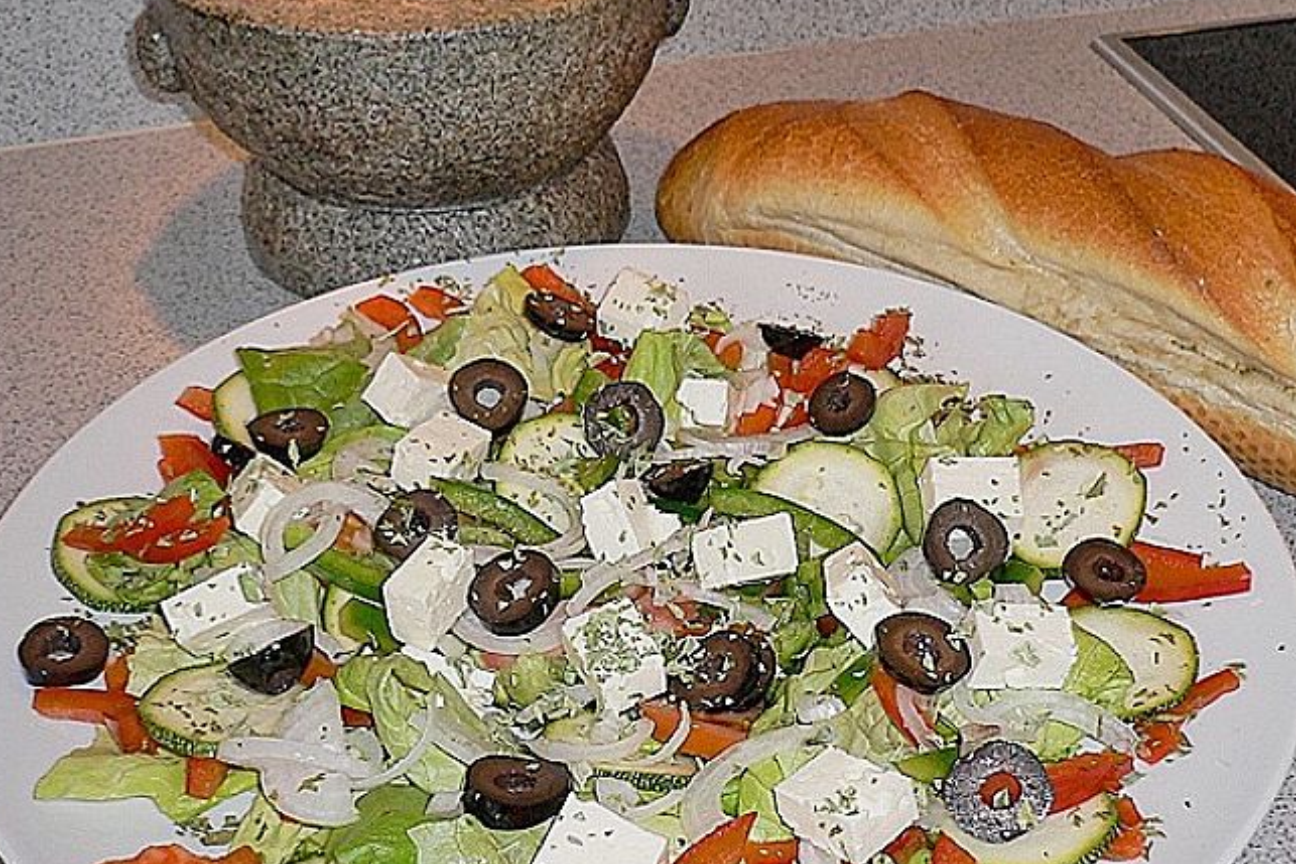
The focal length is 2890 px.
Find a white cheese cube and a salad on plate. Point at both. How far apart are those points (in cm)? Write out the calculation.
White cheese cube: pixel (847, 804), depth ≈ 62.3 cm
Salad on plate: pixel (611, 655), depth ≈ 65.9 cm
Difference across the image ≈ 6.1 cm
Depth difference = 65.9 − 62.3 = 3.6 cm
Straight-line distance = √(difference across the image² + depth difference²) = √(6.1² + 3.6²) = 7.1 cm
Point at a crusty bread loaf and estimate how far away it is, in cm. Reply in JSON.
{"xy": [1174, 295], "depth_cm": 80.6}
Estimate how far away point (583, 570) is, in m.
0.705
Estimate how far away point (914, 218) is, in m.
0.846
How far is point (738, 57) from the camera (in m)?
1.081
